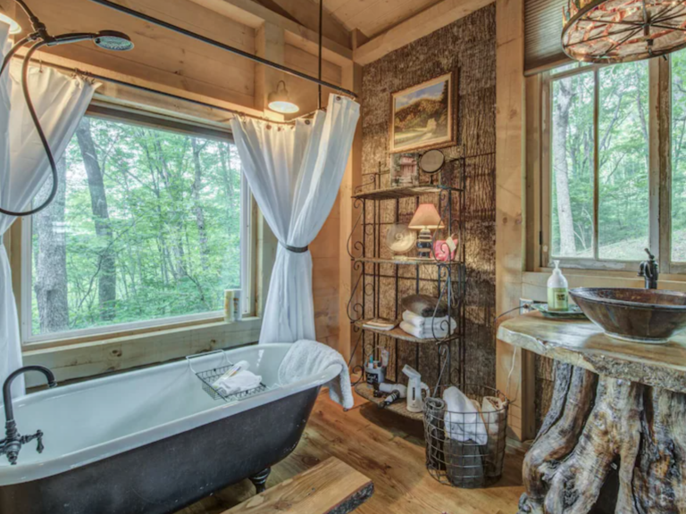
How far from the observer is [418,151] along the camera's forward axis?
8.29 feet

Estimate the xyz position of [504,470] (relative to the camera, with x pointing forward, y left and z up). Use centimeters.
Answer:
(184, -82, -108)

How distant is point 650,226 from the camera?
165 centimetres

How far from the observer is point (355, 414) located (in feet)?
8.04

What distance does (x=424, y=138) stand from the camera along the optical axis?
2488mm

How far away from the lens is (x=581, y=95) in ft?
6.19

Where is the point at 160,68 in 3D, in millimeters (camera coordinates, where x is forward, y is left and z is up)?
(2262, 1047, 1095)

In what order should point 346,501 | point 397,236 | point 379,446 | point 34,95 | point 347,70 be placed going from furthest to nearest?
point 347,70 → point 397,236 → point 379,446 → point 34,95 → point 346,501

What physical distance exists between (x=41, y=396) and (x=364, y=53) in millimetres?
2818

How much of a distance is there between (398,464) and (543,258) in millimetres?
1346

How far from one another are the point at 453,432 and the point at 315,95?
2514 mm

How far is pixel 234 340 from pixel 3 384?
3.86 feet

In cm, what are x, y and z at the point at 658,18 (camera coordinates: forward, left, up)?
(118, -106, 80)

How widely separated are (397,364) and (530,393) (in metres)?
0.95

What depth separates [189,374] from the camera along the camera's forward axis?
2077mm

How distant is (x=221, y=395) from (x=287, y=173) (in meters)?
1.39

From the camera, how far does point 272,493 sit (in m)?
1.45

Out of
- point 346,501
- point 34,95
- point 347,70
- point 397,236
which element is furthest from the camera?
point 347,70

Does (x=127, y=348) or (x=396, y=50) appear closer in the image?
(x=127, y=348)

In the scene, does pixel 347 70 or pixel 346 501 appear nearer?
pixel 346 501

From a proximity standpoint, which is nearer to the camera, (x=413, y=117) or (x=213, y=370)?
(x=213, y=370)

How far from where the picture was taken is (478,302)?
2.24 m

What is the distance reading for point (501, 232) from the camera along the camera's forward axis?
2.07 m
